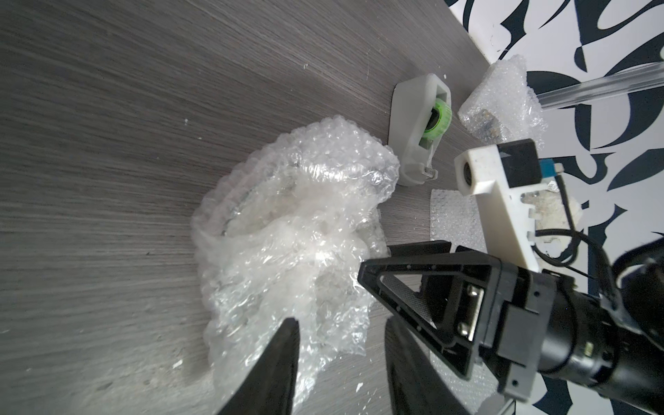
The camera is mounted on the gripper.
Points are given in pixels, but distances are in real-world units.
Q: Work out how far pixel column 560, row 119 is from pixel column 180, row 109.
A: 84.9 centimetres
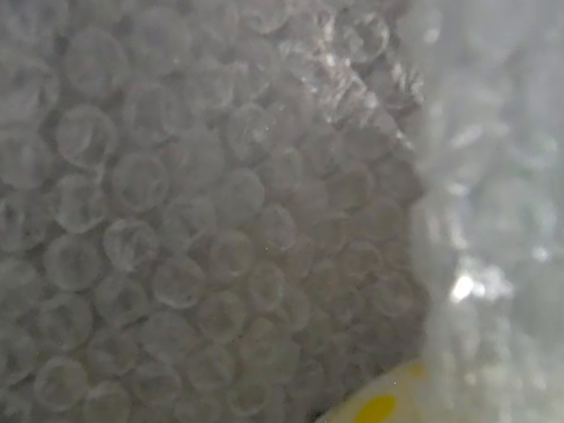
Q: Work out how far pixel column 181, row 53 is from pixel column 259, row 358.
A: 6.0 centimetres
